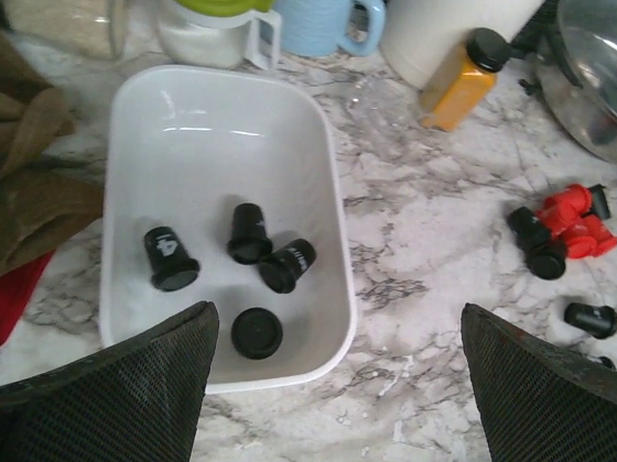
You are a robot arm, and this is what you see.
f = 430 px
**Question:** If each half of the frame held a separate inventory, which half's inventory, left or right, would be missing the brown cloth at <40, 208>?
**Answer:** right

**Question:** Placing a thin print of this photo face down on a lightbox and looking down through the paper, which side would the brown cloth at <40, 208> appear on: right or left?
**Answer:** right

